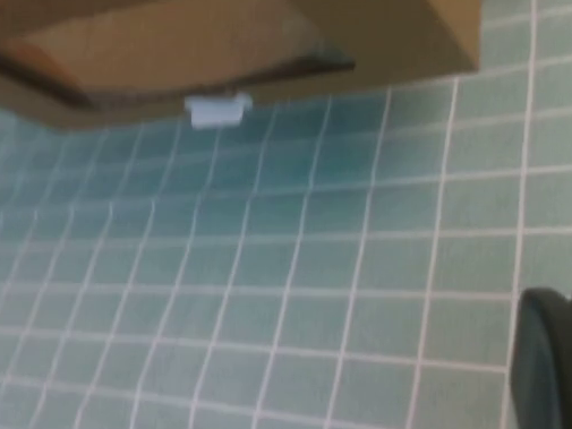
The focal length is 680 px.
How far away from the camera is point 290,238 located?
0.45 meters

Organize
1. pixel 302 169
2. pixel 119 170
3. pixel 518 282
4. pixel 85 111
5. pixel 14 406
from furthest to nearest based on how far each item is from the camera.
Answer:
pixel 119 170 > pixel 14 406 > pixel 302 169 > pixel 85 111 > pixel 518 282

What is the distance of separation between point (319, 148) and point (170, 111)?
12.8cm

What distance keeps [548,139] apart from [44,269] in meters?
0.41

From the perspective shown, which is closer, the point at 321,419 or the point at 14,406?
the point at 321,419

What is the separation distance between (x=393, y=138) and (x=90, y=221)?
27.3cm

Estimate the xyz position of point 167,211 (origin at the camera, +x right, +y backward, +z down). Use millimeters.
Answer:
(-92, -531, -3)

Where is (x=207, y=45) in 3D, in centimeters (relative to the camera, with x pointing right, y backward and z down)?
(-3.6, -31.6, -7.8)

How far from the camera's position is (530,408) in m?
0.10

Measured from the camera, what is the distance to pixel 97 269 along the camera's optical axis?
0.54 m

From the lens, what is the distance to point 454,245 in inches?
15.23

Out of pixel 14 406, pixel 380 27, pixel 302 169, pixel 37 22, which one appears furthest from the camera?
pixel 14 406

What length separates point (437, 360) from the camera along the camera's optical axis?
363 millimetres

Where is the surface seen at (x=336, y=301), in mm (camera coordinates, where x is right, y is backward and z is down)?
(31, -412, 53)

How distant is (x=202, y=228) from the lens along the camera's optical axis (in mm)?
502

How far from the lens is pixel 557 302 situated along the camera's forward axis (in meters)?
0.10

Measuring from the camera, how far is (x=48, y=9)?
27.4cm

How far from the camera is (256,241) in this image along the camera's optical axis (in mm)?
468

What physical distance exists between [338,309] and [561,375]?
0.33 metres

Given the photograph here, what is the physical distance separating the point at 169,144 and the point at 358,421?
0.29 meters

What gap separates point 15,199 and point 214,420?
34.3 cm

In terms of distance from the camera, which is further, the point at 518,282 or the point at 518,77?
the point at 518,77

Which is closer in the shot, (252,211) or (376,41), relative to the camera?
(376,41)
